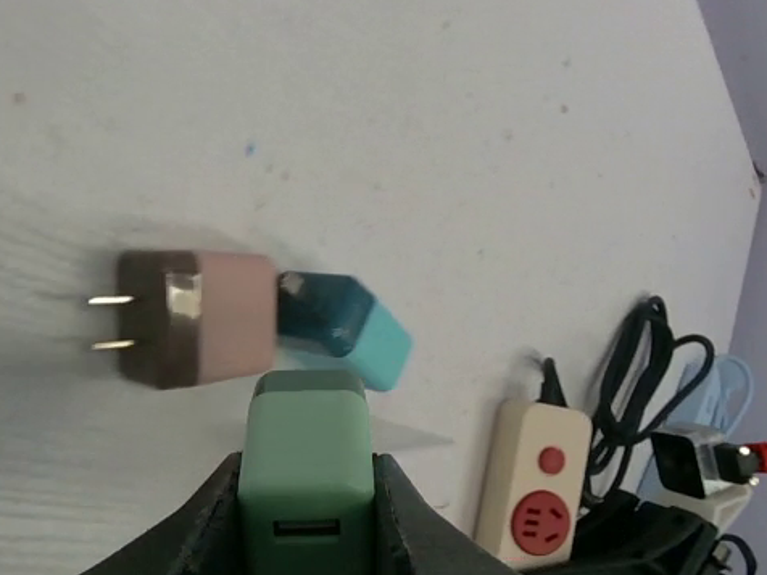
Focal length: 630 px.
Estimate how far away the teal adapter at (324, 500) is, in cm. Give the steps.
True size ≈ 2.4 cm
Opposite edges: (239, 500), (373, 500)
Apparent size = 373 − 239 = 134 px
Depth = focal length × true size ÷ apparent size = 630 × 2.4 ÷ 134 = 11.3 cm
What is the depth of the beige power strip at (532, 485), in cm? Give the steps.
True size ≈ 5.3 cm
Opposite edges: (485, 477), (578, 494)
Apparent size = √((578 − 485)² + (494 − 477)²) = 95 px
Depth = focal length × true size ÷ apparent size = 630 × 5.3 ÷ 95 = 35.1 cm
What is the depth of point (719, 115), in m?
0.623
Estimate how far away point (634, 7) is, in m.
0.446
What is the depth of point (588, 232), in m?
0.435
